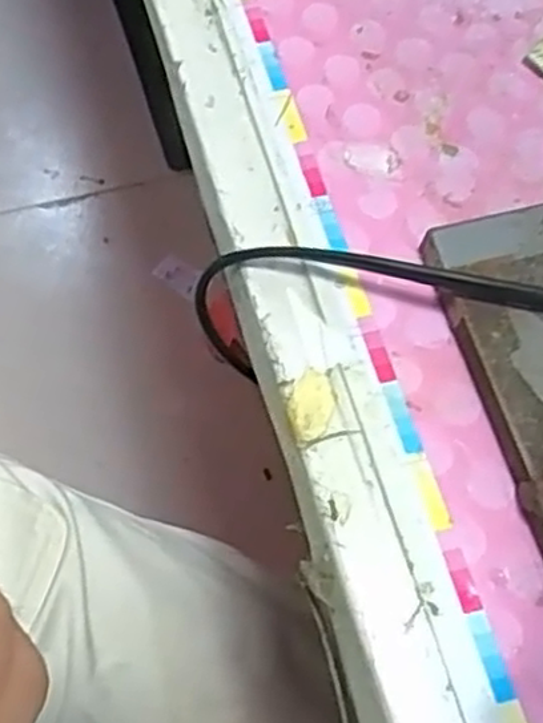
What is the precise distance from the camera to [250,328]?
24.5 cm

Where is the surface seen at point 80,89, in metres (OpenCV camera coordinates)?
(-0.285, -0.407, 1.271)

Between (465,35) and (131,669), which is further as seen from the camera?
(131,669)

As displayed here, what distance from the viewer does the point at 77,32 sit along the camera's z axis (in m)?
1.333

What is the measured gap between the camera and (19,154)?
1135 millimetres

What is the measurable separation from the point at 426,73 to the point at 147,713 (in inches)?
11.67

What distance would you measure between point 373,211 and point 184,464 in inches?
30.31

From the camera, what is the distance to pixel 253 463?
3.243 ft

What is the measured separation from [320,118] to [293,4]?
46 mm

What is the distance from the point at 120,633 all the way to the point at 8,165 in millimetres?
873

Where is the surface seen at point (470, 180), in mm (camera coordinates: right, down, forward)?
(59, -54, 263)

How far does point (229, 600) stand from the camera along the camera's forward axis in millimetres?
430

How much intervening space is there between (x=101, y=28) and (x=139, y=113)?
193 millimetres

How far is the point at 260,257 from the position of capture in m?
0.244

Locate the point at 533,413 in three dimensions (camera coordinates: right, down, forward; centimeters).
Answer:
(6.5, 1.3, 22.4)

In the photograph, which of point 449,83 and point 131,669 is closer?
point 449,83

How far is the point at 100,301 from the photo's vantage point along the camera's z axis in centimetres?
108.7

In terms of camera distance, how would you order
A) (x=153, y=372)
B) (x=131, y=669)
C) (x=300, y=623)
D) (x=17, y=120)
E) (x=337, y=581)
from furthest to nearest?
(x=17, y=120)
(x=153, y=372)
(x=300, y=623)
(x=131, y=669)
(x=337, y=581)

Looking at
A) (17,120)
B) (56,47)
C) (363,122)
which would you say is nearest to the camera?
(363,122)

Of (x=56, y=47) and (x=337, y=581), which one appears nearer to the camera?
(x=337, y=581)

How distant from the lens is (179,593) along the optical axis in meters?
0.416

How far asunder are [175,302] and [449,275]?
0.867 m

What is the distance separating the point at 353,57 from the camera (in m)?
0.279
